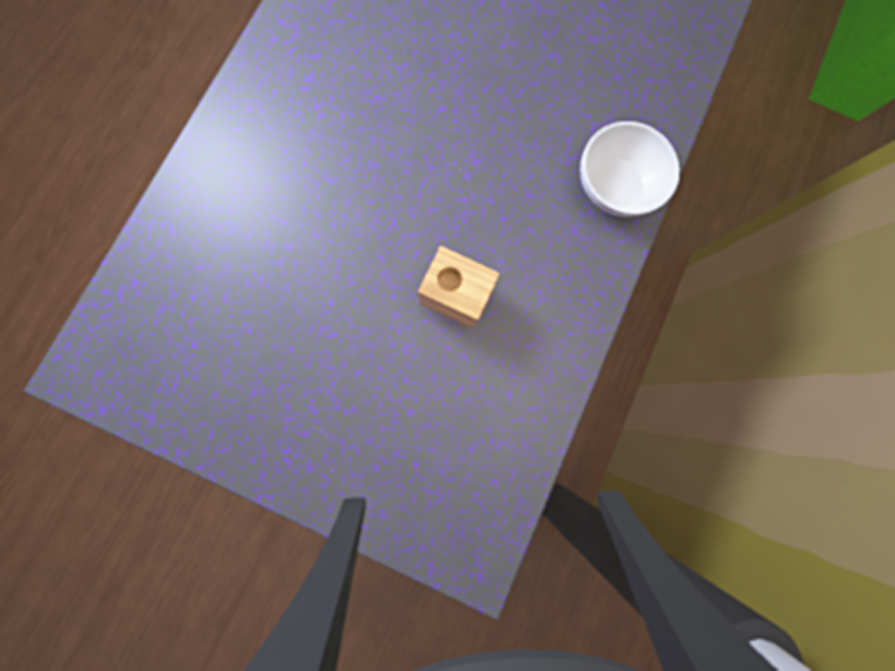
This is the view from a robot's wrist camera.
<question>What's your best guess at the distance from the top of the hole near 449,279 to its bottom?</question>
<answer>~0.023 m</answer>
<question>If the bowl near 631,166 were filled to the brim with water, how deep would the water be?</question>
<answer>~0.035 m</answer>
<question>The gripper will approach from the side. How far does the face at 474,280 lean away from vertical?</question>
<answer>~90°</answer>
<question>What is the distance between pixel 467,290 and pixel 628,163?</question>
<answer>~0.255 m</answer>
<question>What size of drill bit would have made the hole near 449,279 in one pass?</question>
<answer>~0.025 m</answer>
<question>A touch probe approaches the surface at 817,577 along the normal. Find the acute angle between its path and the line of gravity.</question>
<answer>~90°</answer>
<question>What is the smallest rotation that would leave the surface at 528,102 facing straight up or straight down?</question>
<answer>~0°</answer>
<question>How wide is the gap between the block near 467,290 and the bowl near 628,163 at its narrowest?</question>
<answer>~0.138 m</answer>
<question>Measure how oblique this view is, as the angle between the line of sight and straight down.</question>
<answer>~8°</answer>
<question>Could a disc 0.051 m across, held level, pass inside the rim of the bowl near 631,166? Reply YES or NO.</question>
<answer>YES</answer>
